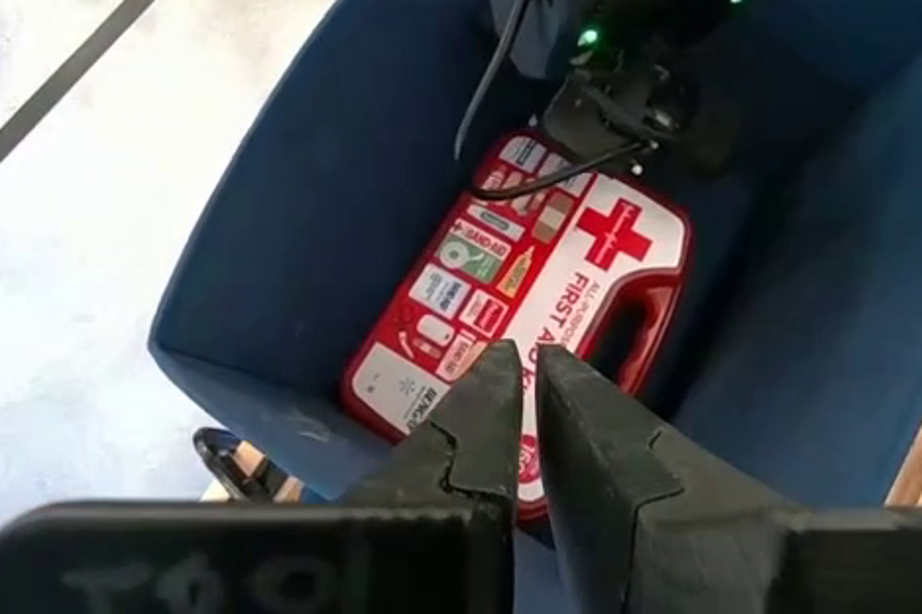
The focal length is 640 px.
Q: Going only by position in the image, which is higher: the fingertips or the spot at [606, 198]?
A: The spot at [606, 198] is higher in the image.
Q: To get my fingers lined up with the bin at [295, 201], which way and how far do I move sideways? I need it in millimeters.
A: The left/right gap between the gripper fingers and the bin at [295, 201] measures 104 millimeters left.
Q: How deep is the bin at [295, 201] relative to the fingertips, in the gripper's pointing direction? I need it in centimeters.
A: Looking down the gripper's axis, the fingertips are behind the bin at [295, 201] by 22.4 centimeters.
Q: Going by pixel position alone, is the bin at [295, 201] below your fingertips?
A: No.
